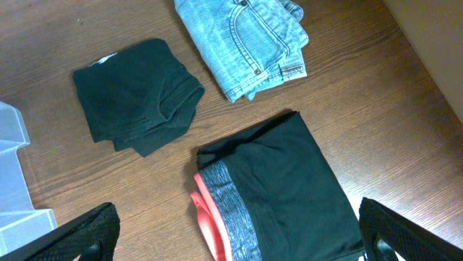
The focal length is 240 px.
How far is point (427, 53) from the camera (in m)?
0.39
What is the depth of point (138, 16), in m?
0.40
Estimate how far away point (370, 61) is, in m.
0.40
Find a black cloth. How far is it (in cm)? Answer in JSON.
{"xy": [140, 93], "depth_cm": 33.7}
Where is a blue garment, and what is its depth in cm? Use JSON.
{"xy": [249, 36], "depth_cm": 35.2}
